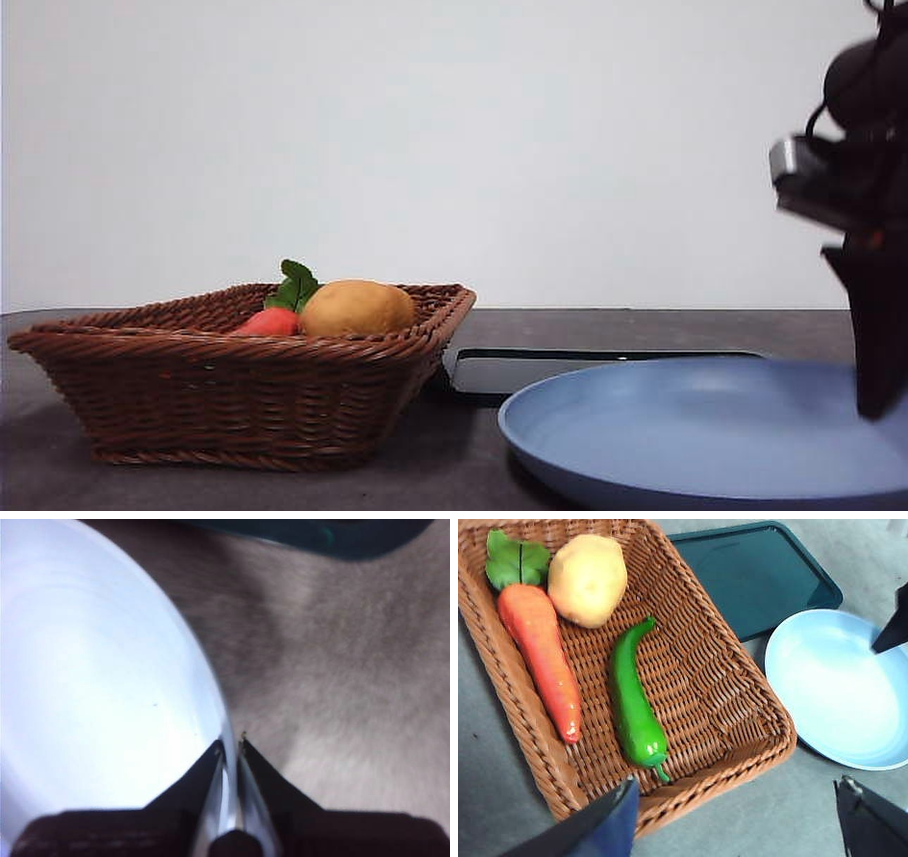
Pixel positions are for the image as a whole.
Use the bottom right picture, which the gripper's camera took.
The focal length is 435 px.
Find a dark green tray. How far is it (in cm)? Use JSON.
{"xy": [752, 572], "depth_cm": 54.1}
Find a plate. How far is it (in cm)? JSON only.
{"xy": [849, 694], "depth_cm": 49.1}
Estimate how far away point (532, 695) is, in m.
0.31
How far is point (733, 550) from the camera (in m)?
0.55
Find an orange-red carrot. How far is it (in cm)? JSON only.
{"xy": [540, 656], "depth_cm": 32.6}
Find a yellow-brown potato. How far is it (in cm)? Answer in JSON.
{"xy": [588, 579], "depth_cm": 35.2}
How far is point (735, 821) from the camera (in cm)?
36.2
